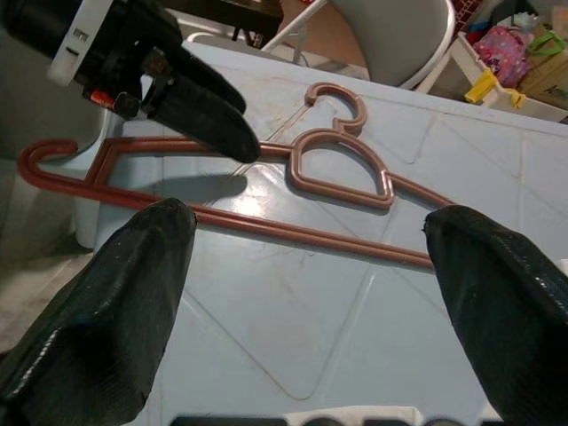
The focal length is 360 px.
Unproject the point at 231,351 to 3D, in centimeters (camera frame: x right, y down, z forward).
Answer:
(-2.5, 6.5, 16.6)

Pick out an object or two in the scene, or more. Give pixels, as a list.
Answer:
- hanger (266, 229)

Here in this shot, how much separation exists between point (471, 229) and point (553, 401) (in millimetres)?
33

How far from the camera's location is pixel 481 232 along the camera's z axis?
0.250 ft

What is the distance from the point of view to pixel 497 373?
71mm

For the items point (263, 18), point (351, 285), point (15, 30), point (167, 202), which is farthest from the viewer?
point (263, 18)

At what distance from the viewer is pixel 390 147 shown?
308 millimetres

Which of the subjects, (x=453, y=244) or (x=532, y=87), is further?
(x=532, y=87)

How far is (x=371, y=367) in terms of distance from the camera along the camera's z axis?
0.607 feet

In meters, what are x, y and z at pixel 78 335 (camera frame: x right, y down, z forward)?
(-0.031, 0.019, 0.055)

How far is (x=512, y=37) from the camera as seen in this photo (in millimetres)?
1043

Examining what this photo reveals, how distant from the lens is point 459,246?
8.3 centimetres

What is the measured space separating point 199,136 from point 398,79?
0.547m

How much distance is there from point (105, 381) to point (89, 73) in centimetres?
16.2

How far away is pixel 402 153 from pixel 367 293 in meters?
0.146

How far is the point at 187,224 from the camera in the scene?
9.7 centimetres

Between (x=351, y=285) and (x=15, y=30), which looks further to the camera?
(x=351, y=285)

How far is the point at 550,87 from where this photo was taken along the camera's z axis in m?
1.053
